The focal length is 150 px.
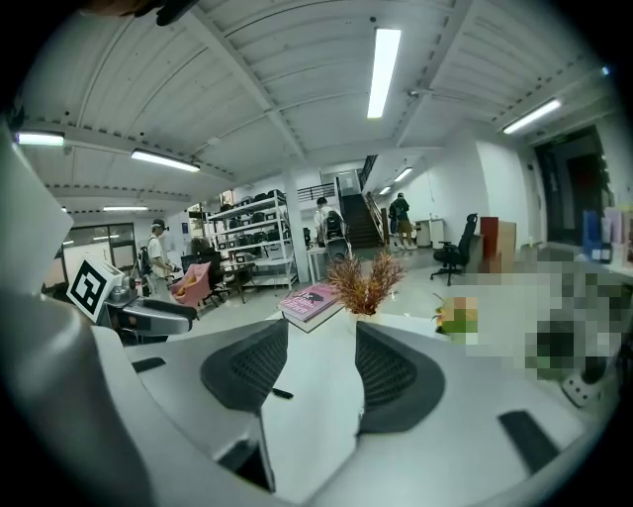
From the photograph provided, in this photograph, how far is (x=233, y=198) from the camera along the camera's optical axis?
13.263 ft

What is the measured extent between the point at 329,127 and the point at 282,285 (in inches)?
126.06

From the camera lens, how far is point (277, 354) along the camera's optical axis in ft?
0.27

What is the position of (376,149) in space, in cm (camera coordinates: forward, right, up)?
(263.8, 119.0, 209.4)

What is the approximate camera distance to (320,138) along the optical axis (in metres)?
2.46

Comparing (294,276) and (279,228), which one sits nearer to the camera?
(279,228)

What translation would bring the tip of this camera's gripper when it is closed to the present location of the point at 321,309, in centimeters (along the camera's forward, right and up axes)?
(40.8, 1.8, -15.9)

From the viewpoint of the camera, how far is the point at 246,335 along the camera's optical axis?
0.07 metres

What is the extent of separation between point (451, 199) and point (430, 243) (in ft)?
4.40

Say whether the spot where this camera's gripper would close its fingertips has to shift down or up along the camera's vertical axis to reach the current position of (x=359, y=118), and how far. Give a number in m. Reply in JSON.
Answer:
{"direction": "up", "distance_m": 2.198}

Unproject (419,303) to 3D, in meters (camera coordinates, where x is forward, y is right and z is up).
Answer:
(1.632, 1.285, -0.678)

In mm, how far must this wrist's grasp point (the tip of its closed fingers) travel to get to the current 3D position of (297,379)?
311

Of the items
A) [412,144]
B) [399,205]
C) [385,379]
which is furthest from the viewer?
[399,205]

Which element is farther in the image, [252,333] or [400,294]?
[400,294]

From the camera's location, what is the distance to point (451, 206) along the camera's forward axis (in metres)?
2.49

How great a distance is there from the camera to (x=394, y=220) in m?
3.77

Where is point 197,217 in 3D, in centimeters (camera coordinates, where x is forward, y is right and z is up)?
(442.0, -434.0, 117.5)

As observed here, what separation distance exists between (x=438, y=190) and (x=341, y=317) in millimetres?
3917

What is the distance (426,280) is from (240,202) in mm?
3941

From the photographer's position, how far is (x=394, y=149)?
2.55m

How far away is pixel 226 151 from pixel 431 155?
444.9cm

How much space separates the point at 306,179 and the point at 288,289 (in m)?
3.60

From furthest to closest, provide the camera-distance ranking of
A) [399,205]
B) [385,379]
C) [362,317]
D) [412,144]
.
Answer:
[399,205]
[412,144]
[362,317]
[385,379]

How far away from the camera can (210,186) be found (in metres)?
3.32

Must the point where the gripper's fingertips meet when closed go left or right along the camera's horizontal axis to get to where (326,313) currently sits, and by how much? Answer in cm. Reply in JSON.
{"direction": "right", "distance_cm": 3.7}

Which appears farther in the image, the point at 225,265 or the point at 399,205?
the point at 399,205

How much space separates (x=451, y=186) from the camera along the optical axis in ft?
7.71
